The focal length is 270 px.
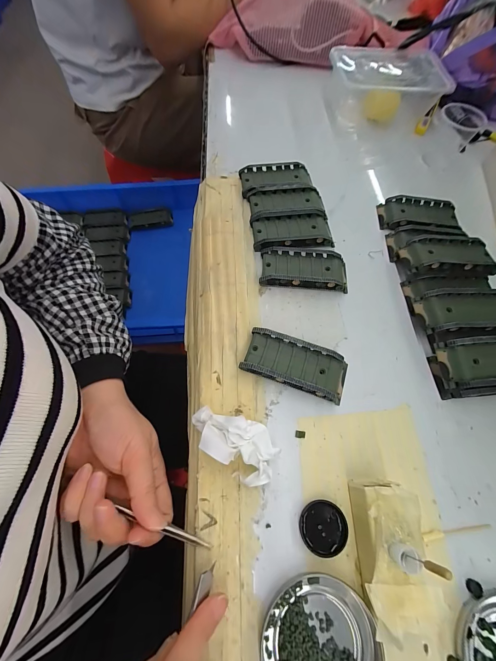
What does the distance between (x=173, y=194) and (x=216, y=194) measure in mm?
326

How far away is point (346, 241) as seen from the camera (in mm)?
340

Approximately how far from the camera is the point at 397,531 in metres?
0.188

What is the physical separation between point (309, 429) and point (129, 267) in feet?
1.716

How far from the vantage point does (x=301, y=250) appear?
1.008ft

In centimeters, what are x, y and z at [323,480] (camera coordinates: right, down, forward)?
(6.3, 12.5, 22.8)

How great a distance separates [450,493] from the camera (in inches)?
9.00

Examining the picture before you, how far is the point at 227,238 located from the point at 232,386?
6.81 inches

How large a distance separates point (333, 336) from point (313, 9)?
56.2 cm

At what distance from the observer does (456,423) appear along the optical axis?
0.253 metres

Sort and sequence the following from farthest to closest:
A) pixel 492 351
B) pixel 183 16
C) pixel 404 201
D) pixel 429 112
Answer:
1. pixel 183 16
2. pixel 429 112
3. pixel 404 201
4. pixel 492 351

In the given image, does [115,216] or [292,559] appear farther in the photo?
[115,216]

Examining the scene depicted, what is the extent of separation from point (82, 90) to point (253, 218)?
25.45 inches

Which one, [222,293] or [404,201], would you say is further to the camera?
[404,201]

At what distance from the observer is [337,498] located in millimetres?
223

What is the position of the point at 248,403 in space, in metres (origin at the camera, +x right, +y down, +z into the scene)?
(0.000, 0.067, 0.251)

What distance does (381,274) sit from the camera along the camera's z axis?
321 millimetres

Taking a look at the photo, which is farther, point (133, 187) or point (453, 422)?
point (133, 187)

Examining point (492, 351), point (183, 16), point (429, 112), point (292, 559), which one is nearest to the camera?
point (292, 559)

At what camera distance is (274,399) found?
254mm

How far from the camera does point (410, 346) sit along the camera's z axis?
11.21 inches

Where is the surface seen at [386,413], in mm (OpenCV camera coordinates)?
(128, 76, 253)

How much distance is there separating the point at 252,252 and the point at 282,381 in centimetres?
15.8
